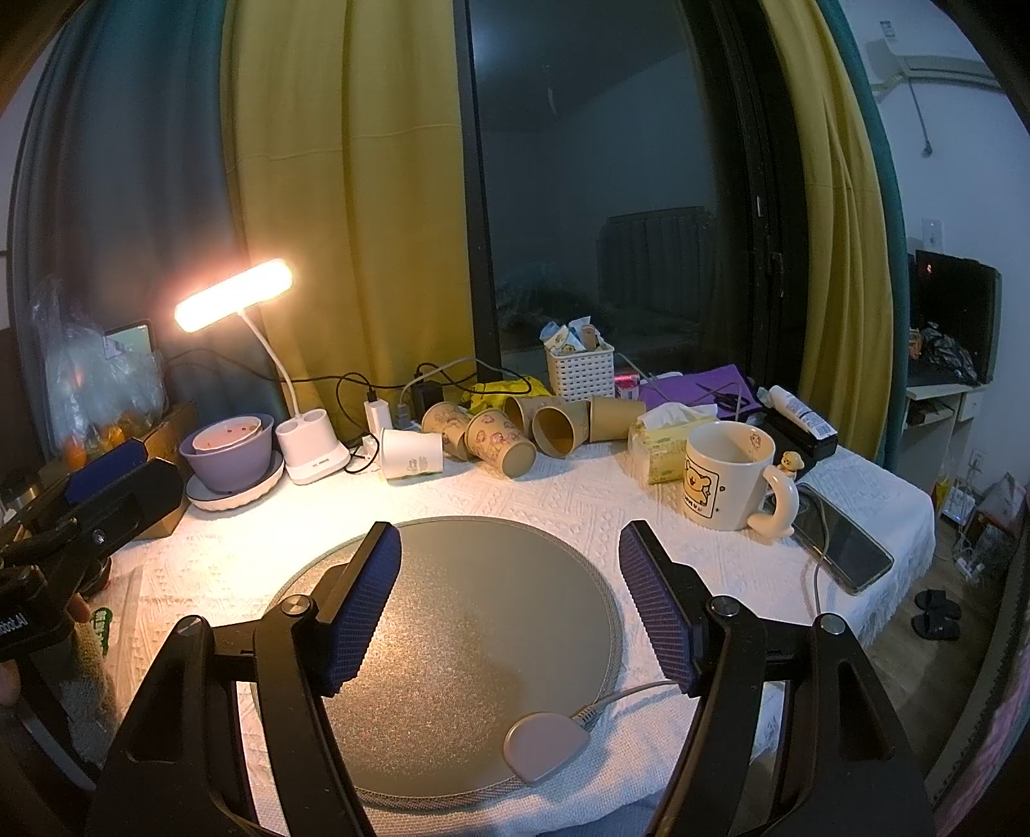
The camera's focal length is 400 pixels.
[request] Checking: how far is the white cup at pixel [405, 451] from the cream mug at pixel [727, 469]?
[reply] 388 millimetres
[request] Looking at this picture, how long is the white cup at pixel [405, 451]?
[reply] 86 millimetres
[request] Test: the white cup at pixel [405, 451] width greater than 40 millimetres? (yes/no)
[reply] yes
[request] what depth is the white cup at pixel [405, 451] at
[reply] 515 millimetres
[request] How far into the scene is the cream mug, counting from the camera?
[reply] 335 millimetres
